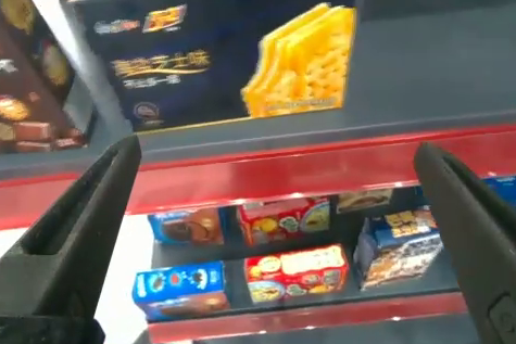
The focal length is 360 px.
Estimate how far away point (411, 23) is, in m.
0.305
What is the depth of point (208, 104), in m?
0.239
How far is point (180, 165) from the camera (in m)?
0.243
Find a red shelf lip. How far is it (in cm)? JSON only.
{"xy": [399, 308], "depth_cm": 53.7}
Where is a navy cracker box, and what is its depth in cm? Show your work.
Pixel: (221, 43)
Edges: (95, 51), (349, 51)
Size in pixels = 349 - 95 = 254 px
Physical size ~ 15.0 cm
Distance from the camera = focal length * physical size / size in pixels = 360 * 15.0 / 254 = 21.3 cm
